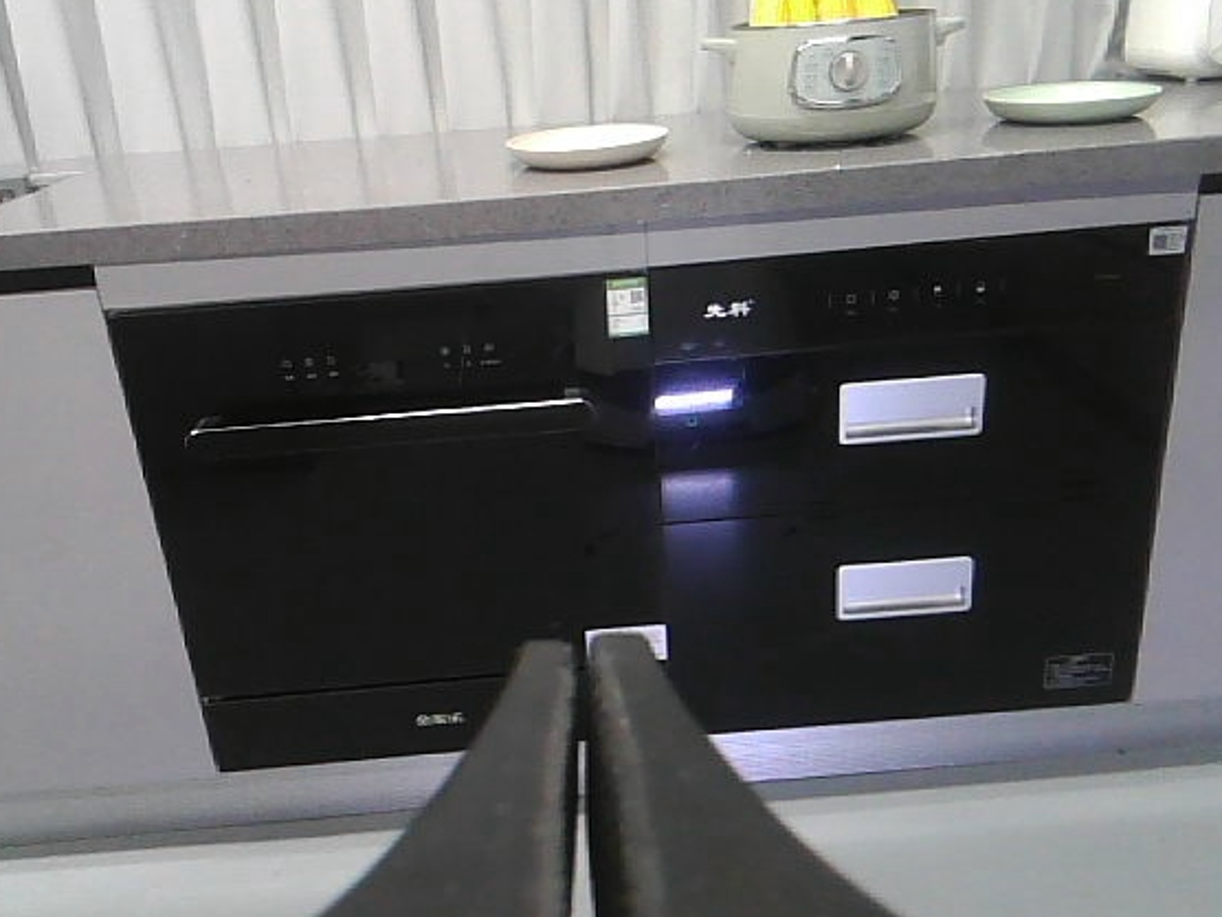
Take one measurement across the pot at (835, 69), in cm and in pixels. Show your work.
Physical span: about 12.4 cm
Opposite edges: (832, 23), (842, 141)
Span in the image = sqrt((842 - 832)^2 + (141 - 23)^2) = 118 px
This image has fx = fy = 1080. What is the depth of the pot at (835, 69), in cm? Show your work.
Distance from the camera = focal length * physical span / span in the image = 1080 * 12.4 / 118 = 113.5 cm
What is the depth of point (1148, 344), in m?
1.206
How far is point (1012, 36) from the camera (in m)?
1.671
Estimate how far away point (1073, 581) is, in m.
1.325
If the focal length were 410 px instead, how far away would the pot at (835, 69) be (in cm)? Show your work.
Distance from the camera = focal length * physical span / span in the image = 410 * 12.4 / 118 = 43.1 cm
